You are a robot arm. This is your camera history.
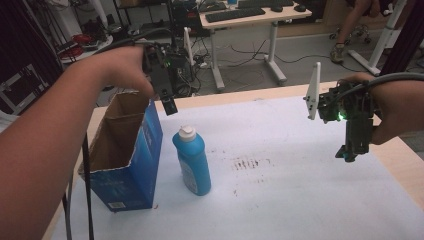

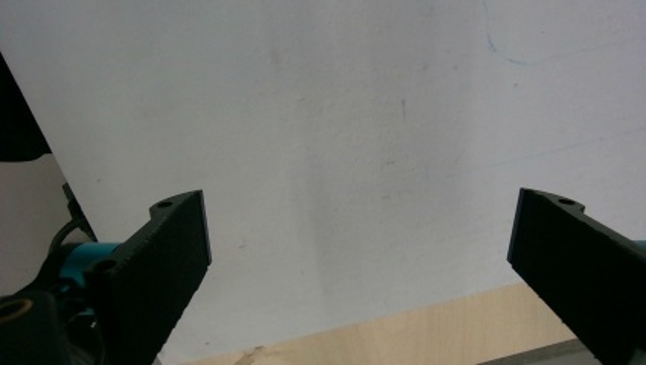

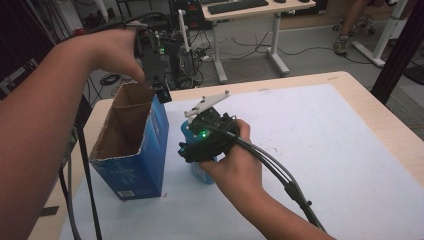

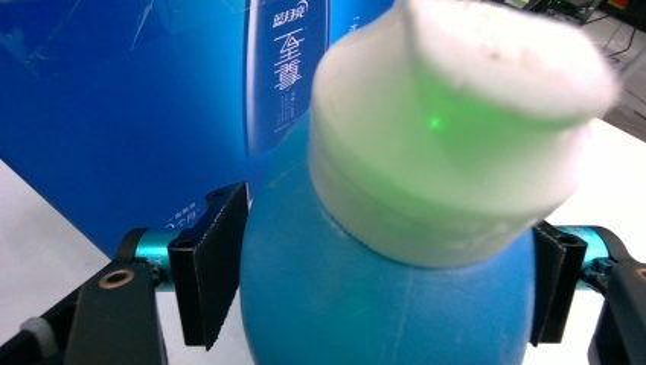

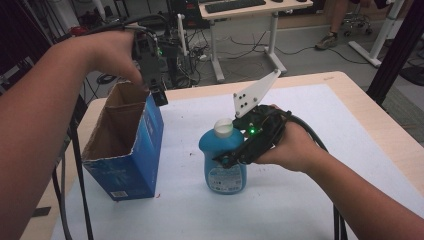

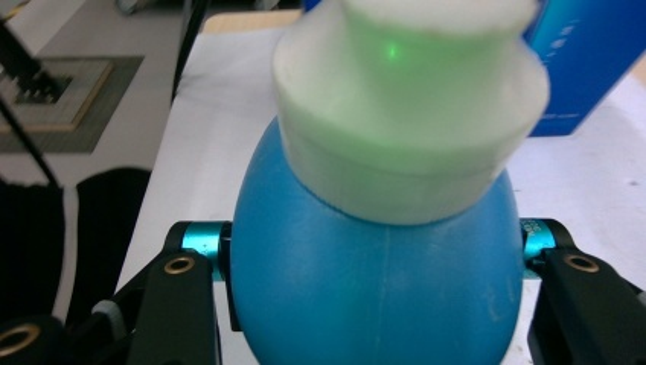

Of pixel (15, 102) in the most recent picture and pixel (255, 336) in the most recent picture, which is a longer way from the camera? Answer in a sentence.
Of pixel (15, 102) in the most recent picture and pixel (255, 336) in the most recent picture, the more remote from the camera is pixel (15, 102) in the most recent picture.
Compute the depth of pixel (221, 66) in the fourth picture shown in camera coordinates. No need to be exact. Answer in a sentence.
Pixel (221, 66) in the fourth picture shown appears at a camera distance of 14 cm.
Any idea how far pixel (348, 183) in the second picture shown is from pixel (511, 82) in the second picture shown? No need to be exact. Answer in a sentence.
The real-world distance between pixel (348, 183) in the second picture shown and pixel (511, 82) in the second picture shown is approximately 14 cm.
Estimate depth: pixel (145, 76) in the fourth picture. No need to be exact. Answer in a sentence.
Pixel (145, 76) in the fourth picture appears at a camera distance of 12 cm.
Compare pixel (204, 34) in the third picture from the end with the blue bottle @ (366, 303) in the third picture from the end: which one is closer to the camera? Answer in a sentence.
Of pixel (204, 34) in the third picture from the end and the blue bottle @ (366, 303) in the third picture from the end, the lower depth value goes to the blue bottle @ (366, 303) in the third picture from the end.
